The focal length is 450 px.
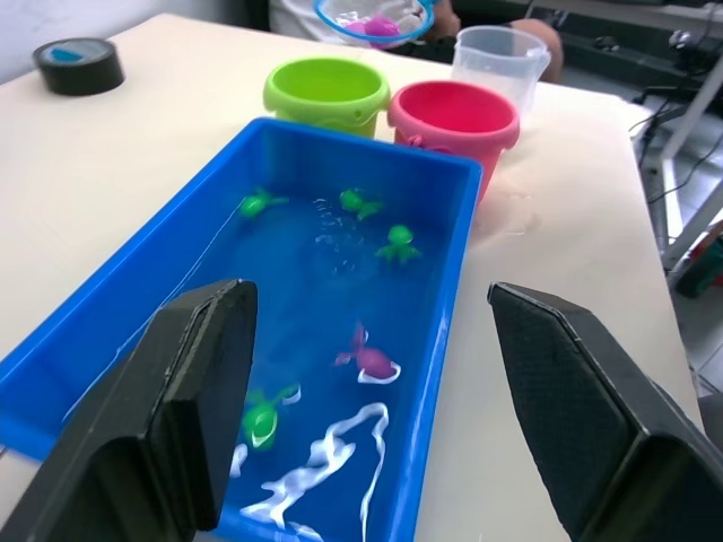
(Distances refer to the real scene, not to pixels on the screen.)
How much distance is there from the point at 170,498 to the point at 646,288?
16.76 inches

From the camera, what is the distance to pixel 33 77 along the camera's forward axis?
62.2cm

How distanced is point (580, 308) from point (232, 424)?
62 mm

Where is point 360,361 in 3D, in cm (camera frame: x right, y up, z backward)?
(0.0, -5.8, -27.7)

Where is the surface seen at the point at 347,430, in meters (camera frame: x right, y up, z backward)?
(-0.007, -0.090, -0.247)

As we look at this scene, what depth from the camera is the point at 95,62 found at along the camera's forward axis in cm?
58.0

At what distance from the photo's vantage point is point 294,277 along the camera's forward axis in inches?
13.16

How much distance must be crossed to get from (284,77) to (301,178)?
119 millimetres

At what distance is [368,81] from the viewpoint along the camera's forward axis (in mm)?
446

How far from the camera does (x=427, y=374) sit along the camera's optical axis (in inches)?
8.18

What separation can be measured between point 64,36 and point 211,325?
2.801ft

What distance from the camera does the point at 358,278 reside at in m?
0.338

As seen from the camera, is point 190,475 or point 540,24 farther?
point 540,24

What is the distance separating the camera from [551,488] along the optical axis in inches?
2.93

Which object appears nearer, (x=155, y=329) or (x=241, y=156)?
(x=155, y=329)

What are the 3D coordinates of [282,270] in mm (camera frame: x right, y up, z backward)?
(-59, -1, -340)

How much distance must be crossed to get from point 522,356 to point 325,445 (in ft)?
0.596

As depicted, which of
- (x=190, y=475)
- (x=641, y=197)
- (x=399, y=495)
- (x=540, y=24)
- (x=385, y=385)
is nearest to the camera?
(x=190, y=475)

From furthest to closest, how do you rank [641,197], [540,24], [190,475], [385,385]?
1. [540,24]
2. [641,197]
3. [385,385]
4. [190,475]

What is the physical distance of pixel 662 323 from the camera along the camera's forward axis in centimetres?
35.5

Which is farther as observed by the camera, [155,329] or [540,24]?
[540,24]

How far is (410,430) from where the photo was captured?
0.614ft

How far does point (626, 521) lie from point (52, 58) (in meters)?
0.741
